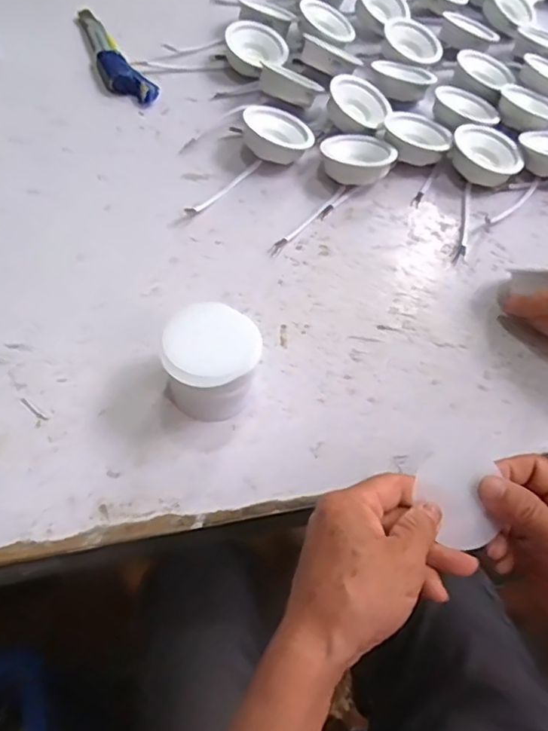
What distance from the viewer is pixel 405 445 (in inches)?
16.93

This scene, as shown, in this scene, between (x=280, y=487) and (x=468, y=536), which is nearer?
(x=468, y=536)

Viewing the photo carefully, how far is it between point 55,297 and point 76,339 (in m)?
0.049

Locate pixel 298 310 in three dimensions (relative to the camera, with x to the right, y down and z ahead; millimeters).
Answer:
(20, -46, 497)

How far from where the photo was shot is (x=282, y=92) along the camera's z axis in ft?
2.041

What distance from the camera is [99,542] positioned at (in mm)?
371

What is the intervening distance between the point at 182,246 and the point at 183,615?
1.049 feet

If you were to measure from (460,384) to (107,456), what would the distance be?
0.899 ft

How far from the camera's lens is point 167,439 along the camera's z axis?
41.8cm

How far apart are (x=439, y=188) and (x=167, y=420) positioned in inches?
14.78

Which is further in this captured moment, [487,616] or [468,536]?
[487,616]

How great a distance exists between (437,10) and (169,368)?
68.5 cm

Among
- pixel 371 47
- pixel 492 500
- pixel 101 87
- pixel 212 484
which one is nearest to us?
pixel 492 500

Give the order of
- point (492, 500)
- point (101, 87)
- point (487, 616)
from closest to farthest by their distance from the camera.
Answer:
point (492, 500)
point (487, 616)
point (101, 87)

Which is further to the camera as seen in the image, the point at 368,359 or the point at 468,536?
the point at 368,359

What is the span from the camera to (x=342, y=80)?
639mm

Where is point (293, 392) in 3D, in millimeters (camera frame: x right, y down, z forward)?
(15, 21, 449)

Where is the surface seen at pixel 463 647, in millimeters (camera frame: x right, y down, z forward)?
(159, 238, 493)

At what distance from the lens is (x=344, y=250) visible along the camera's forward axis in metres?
0.540

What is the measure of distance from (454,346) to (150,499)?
273mm

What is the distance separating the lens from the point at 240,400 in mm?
439

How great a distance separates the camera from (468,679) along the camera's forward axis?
0.468 metres

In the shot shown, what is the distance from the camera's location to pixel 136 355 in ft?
1.485
